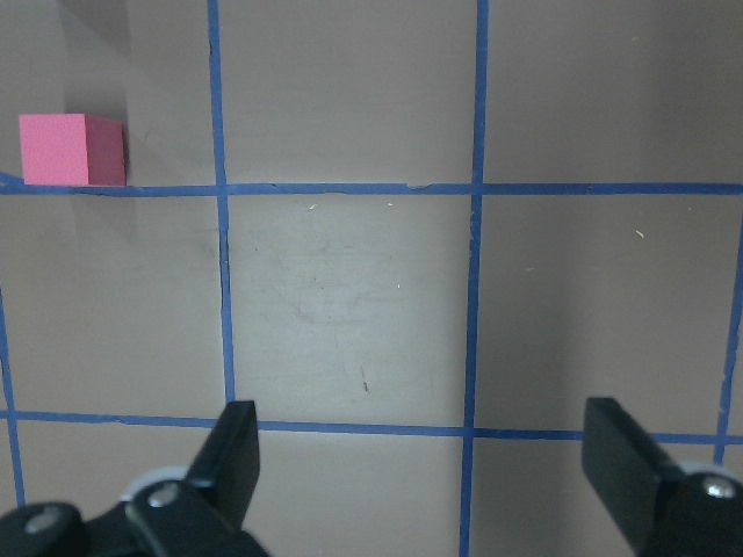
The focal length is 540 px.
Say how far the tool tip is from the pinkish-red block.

43.6 centimetres

